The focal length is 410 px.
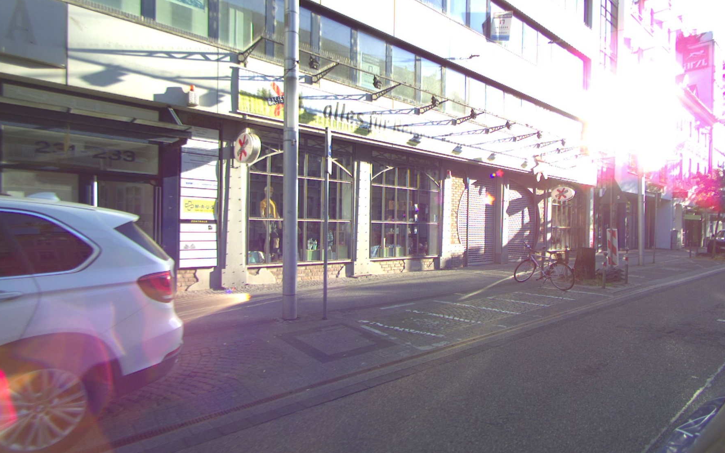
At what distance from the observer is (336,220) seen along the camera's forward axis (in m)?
11.0

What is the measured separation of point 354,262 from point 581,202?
15.3m

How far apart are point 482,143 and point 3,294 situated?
13.7m

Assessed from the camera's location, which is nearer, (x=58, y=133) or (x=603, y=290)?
(x=58, y=133)

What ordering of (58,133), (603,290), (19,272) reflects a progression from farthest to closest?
(603,290) → (58,133) → (19,272)

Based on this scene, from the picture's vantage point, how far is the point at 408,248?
12819 millimetres

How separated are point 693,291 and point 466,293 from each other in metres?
5.79

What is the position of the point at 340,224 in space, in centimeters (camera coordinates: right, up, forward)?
(-64, 5, 1149)

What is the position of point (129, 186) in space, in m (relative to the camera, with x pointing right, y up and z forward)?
(-6.03, 0.99, 10.50)

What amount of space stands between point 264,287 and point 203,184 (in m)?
2.52

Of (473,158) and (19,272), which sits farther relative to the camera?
(473,158)

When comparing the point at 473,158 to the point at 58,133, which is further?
the point at 473,158

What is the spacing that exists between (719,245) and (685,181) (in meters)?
9.23

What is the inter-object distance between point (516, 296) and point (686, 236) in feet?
107

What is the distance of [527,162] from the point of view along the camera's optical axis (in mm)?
16294

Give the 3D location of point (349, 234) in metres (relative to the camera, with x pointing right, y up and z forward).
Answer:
(-0.38, -0.23, 11.60)

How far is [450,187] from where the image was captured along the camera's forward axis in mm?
14021

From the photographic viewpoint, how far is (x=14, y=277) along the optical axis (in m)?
2.65

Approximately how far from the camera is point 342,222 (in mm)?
11535

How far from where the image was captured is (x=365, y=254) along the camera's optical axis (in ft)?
38.1

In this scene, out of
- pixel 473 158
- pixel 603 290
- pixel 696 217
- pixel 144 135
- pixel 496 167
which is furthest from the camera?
pixel 696 217

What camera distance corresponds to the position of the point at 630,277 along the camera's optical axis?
11.5m

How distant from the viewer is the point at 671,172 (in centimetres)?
2976
